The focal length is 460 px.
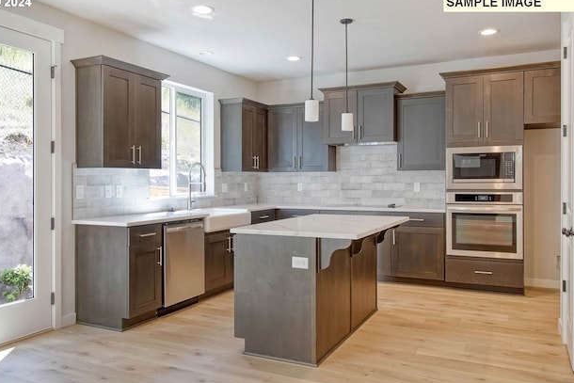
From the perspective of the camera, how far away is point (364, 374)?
2.91 meters

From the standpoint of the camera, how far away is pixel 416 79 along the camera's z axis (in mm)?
5826

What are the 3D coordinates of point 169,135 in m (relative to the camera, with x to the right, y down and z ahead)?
(-1.33, -0.64, 5.30)

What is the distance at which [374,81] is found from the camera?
603 cm

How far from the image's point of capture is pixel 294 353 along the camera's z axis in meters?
3.09

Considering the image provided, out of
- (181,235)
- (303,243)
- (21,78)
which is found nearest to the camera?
(303,243)

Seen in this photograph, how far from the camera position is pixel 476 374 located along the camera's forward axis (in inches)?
114

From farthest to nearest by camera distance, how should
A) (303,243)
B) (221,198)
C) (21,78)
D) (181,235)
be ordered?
(221,198)
(181,235)
(21,78)
(303,243)

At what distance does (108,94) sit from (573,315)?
3814mm

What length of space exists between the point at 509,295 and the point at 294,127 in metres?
3.30

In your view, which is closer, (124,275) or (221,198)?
(124,275)

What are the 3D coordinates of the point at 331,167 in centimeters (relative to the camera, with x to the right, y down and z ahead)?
(60, -31, 619)

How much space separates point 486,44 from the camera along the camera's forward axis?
4949 millimetres

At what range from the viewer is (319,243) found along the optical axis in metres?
3.02

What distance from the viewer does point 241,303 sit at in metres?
3.26

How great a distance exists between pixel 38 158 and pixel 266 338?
7.49 ft

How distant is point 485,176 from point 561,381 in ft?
8.44

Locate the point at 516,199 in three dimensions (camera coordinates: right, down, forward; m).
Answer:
(2.39, 0.08, 4.82)

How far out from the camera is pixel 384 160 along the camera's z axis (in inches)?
237

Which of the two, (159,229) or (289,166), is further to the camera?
(289,166)

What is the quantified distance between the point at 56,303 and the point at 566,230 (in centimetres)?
387

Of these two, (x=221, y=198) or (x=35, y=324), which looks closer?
(x=35, y=324)

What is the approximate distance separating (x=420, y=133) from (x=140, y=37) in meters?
3.27
